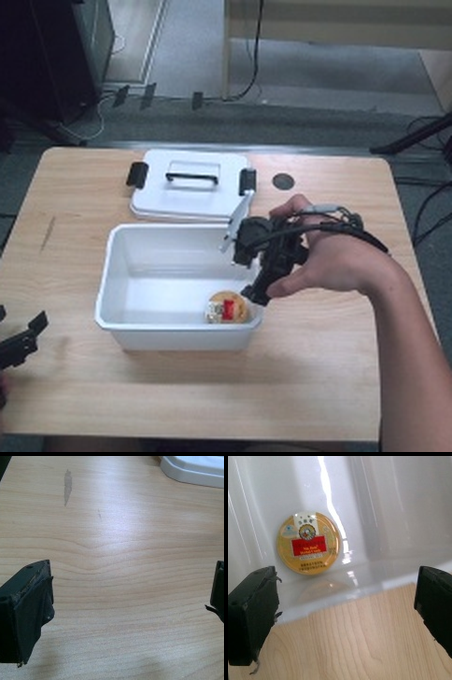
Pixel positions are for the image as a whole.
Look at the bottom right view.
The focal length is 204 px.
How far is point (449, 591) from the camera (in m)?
0.076
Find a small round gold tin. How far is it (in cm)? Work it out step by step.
Position in the image: (310, 543)
Opposite edges: (276, 543), (339, 543)
Apparent size = 339 - 276 = 63 px
True size ≈ 7.1 cm
Distance from the camera = focal length · true size / apparent size = 204 · 7.1 / 63 = 23.0 cm
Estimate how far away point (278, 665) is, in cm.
24.6
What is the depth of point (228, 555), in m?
0.231
